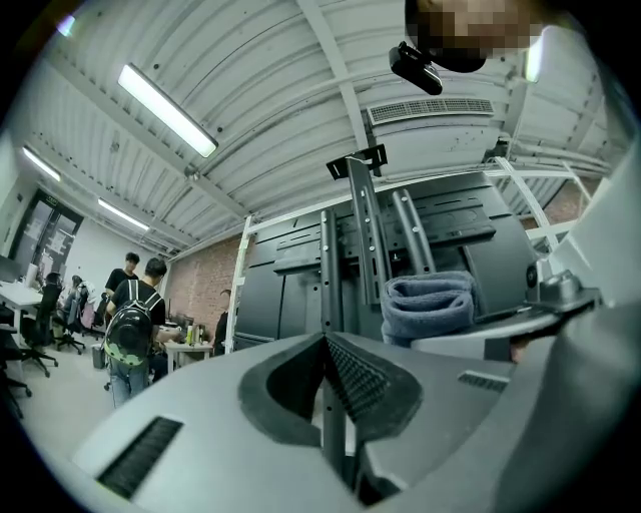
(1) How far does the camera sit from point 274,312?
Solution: 53.1cm
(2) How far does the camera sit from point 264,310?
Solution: 55.6cm
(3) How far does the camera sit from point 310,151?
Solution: 149.6cm
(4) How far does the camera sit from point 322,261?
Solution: 37.9cm
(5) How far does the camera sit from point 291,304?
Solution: 51.0cm
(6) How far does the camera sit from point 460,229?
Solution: 28.7cm
